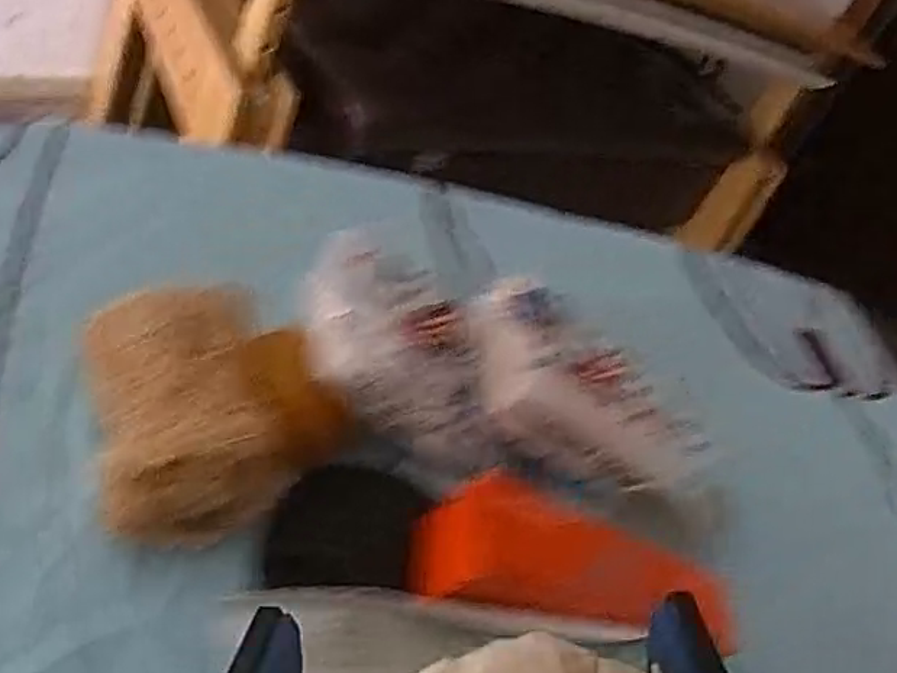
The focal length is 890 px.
Q1. With x increasing toward the image's left edge, which of the loofah sponge or the black disc has the smaller x?
A) the black disc
B) the loofah sponge
A1. A)

Q2. Which sits closer to the frame's right border: the black disc or the loofah sponge?
A) the loofah sponge
B) the black disc
A2. B)

Q3. Treated as a south-up map, would the loofah sponge lie to the north of the black disc?
A) no
B) yes
A3. A)

